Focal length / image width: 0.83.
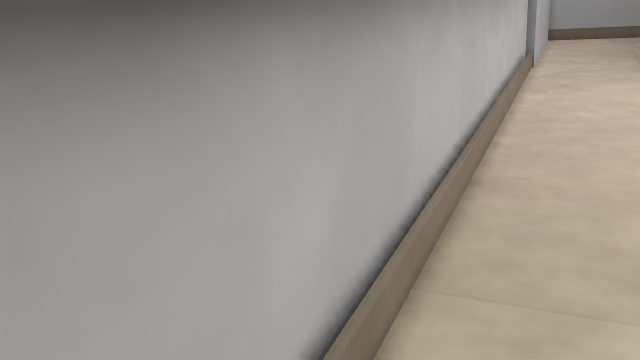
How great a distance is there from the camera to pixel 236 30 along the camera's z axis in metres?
0.490

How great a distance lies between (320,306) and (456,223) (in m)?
0.612

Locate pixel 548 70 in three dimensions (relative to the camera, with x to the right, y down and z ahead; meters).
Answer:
(1.300, -0.623, 3.039)

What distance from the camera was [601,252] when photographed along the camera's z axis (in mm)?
1053

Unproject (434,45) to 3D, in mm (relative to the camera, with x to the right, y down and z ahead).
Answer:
(250, -293, 1165)

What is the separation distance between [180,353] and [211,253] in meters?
0.088

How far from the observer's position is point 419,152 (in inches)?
43.92

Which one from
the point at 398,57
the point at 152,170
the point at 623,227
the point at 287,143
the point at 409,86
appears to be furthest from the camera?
the point at 623,227

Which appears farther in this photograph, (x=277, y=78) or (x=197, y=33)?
(x=277, y=78)

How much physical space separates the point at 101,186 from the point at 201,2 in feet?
0.586

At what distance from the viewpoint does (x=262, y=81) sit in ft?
1.763

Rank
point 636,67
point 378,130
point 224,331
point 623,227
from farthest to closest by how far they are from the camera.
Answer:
point 636,67
point 623,227
point 378,130
point 224,331

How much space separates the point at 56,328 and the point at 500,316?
2.386 ft

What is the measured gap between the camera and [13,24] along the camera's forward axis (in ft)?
0.975

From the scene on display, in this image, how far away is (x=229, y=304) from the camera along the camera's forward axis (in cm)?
51.3

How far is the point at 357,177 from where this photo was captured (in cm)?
79.9

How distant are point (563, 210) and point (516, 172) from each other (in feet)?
0.922

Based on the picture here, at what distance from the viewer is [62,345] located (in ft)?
1.123

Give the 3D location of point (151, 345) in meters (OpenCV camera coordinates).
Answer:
(-0.132, 0.129, 0.418)

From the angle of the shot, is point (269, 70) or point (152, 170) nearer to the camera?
point (152, 170)

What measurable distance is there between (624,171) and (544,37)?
2.791 meters

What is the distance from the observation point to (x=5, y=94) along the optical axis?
29.6cm

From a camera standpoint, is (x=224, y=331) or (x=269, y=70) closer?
(x=224, y=331)
